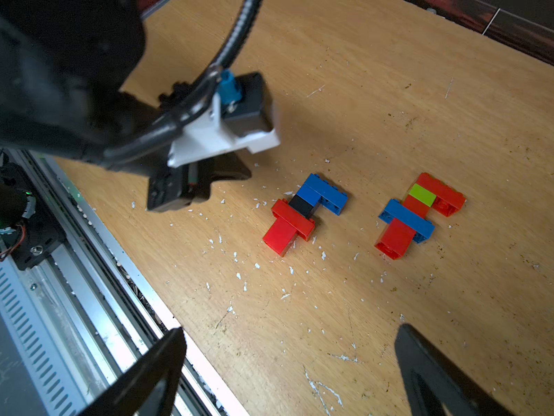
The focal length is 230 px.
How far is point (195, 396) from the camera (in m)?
0.300
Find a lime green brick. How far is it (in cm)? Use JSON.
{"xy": [420, 192], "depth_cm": 31.7}
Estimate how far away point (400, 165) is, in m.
0.366
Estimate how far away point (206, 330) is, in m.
0.314
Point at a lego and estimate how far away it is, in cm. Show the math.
Location: (334, 198)
Edge pixels: (305, 181), (343, 206)
Size in pixels = √((343 - 305)² + (206 - 181)²) = 45 px
Actual size ≈ 6.3 cm
Distance from the camera = focal length × actual size / size in pixels = 230 × 6.3 / 45 = 32.2 cm
